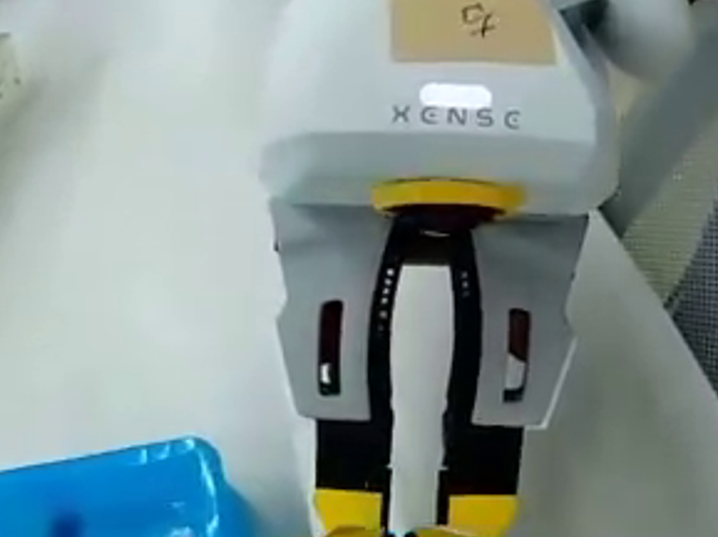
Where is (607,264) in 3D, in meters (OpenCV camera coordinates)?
(0.145, -0.003, 0.283)

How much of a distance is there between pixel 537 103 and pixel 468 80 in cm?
1.1

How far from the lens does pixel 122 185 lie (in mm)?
375

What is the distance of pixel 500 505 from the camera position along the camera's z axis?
140mm

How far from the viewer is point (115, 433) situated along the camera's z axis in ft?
0.807

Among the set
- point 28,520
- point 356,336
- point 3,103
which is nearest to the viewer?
point 356,336

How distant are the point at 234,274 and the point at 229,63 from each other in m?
0.275

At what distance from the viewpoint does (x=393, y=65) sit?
0.076 m

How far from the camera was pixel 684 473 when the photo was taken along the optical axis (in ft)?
0.659

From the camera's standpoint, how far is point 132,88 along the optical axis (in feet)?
1.568

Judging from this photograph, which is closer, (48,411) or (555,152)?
(555,152)

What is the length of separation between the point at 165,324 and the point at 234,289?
0.046 m

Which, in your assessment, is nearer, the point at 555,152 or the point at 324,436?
the point at 555,152

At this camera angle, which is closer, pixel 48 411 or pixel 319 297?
pixel 319 297

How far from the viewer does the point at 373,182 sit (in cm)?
8.8

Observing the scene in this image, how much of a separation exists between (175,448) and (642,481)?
205mm

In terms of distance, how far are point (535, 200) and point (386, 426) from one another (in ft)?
0.277

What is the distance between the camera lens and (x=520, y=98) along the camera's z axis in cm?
7.3

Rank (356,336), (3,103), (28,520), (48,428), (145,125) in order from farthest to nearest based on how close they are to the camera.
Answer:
(3,103) > (145,125) > (48,428) > (28,520) > (356,336)

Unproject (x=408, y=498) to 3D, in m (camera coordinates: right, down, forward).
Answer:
(0.021, 0.101, 0.214)

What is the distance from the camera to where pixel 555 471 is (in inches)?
8.39

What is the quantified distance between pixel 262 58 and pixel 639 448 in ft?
1.489

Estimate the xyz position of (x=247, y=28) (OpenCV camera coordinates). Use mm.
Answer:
(-127, -267, 533)
